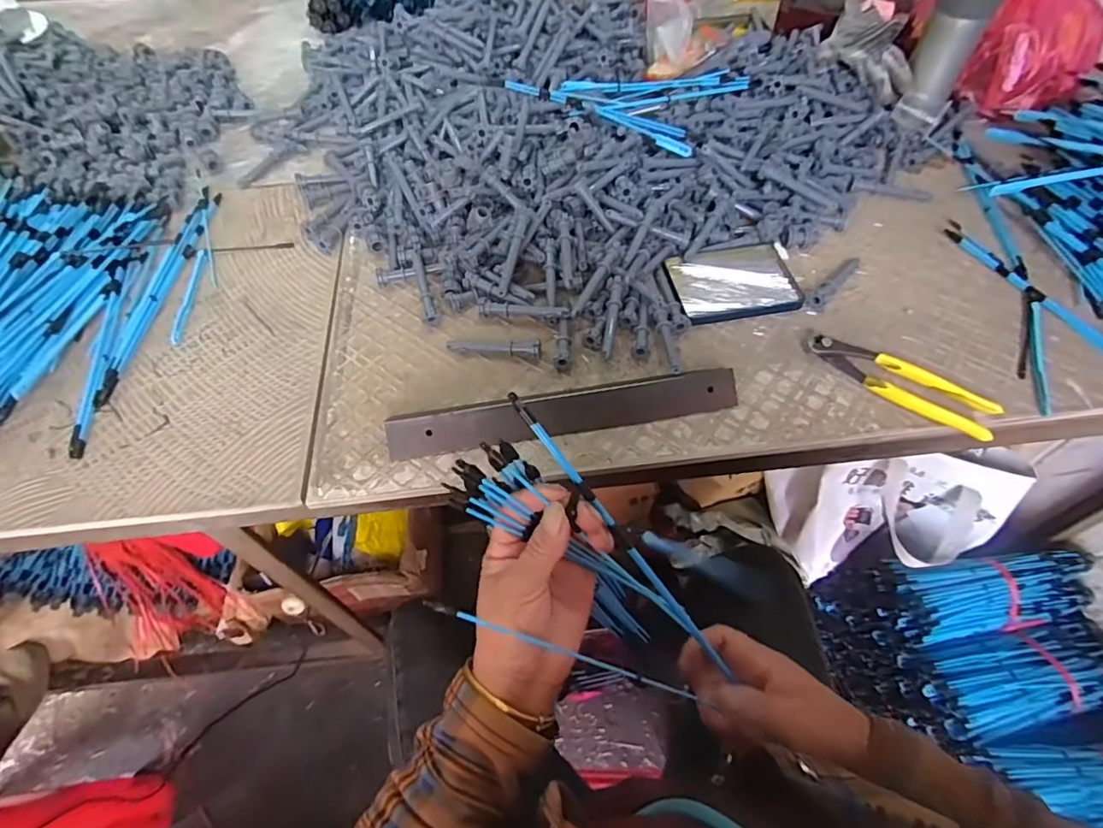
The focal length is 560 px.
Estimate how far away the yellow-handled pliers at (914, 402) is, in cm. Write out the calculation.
Edge pixels: (807, 344), (993, 434)
Physical size across the view: about 19.2 cm
Size in the image = sqrt((993 - 807)^2 + (434 - 344)^2) = 207 px
Depth = focal length * physical size / size in the image = 560 * 19.2 / 207 = 51.9 cm
